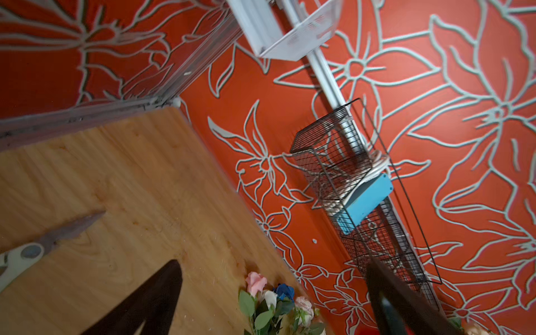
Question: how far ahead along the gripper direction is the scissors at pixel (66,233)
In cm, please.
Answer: 13.7 cm.

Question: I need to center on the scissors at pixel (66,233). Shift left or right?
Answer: Left.

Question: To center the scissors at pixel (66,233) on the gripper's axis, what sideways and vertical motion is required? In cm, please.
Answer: 28.9 cm left / 11.7 cm down.

